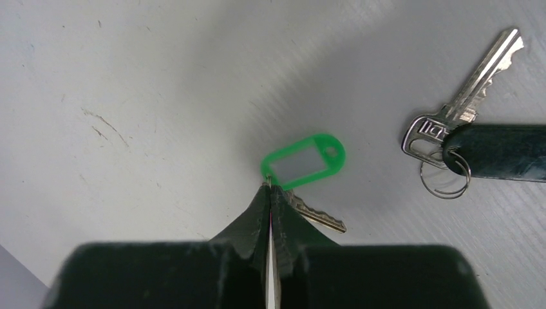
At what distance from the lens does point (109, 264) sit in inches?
1.22

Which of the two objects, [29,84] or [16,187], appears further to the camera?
[16,187]

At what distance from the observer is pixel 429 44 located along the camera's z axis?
0.096 m

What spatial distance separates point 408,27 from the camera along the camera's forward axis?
0.096 meters

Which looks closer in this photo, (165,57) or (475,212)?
(475,212)

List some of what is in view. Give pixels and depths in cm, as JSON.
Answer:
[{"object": "green-tagged key", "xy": [302, 161], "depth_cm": 14.3}, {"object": "black-tagged key", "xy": [502, 151], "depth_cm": 9.8}]

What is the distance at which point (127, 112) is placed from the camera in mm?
184

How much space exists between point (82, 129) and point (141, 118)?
0.076 m

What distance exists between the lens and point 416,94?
0.105 meters

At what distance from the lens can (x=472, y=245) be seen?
127mm

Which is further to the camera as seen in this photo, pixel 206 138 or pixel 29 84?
pixel 29 84

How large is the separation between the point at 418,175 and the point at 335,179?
3.8cm

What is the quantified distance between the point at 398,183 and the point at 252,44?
0.091 m

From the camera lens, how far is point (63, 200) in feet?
1.006

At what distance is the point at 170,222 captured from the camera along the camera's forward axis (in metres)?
0.231

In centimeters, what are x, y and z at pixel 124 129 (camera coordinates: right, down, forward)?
(-10.5, -2.0, 19.4)

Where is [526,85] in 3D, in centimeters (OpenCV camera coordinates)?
(8.3, -2.3, 9.0)

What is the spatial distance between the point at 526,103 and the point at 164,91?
0.164 metres
